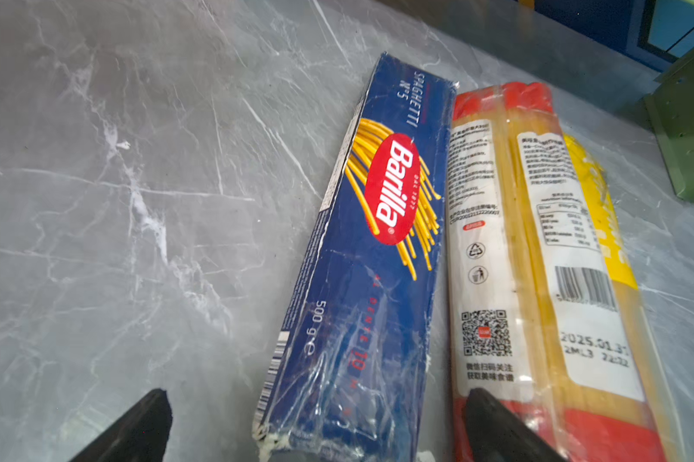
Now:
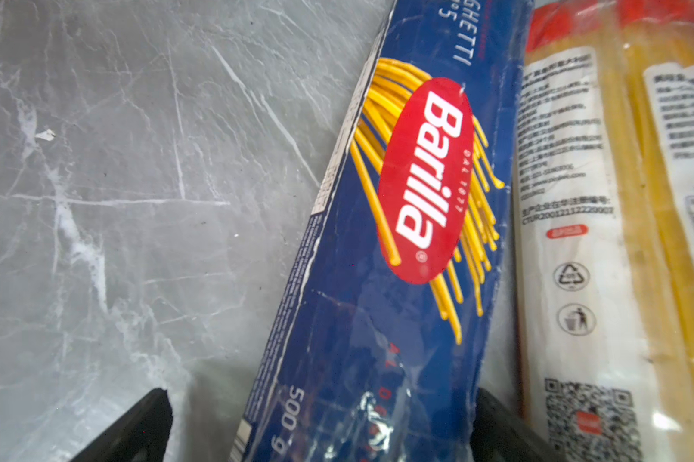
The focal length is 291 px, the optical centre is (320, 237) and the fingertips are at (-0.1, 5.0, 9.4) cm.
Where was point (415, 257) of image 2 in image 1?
[387, 231]
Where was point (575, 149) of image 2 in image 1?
[479, 177]
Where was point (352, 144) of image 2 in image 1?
[346, 168]
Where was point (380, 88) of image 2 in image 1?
[362, 136]
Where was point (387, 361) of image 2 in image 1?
[374, 284]
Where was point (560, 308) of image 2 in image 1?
[470, 270]
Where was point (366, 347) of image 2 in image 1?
[361, 276]
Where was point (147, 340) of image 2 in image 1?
[195, 284]
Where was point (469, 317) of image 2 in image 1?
[421, 267]
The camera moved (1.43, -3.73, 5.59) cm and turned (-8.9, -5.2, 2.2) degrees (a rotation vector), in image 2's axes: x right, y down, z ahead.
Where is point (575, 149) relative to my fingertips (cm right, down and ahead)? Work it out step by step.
Match in image 1: (479, 177)
Lens distortion: small
With the camera's turn undone = (479, 177) rotated by (8.9, 5.2, -2.2) degrees = (521, 115)
Parallax in x = 521 - 575 = -54 px
Pixels from centre = 521 - 320 = 201 px
Depth = (focal length * move right - pixels from centre * move ahead) / parallax = (291 * 1.43 - 201 * 5.59) / (-54) = (416.13 - 1123.59) / (-54) = -707.46 / (-54) = 13.1 cm
Right of the camera ~ 11.5 cm
Down from the camera ~ -3.7 cm
From the fingertips = (right, down, depth) - fingertips = (11.5, -3.7, 13.1) - (-0.1, 5.0, 9.4) = (11.6, -8.7, 3.7) cm
Would closing now pinch that exact spot? no
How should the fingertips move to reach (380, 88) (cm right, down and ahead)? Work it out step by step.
Match in image 1: (362, 136)
Lens distortion: small, but non-square pixels can throw off triangulation
Depth by eye ~ 11.9 cm
Right of the camera ~ 2.5 cm
Down from the camera ~ -5.7 cm
From the fingertips = (right, down, depth) - fingertips = (2.5, -5.7, 11.9) - (-0.1, 5.0, 9.4) = (2.6, -10.7, 2.5) cm
Would closing now pinch that exact spot? no
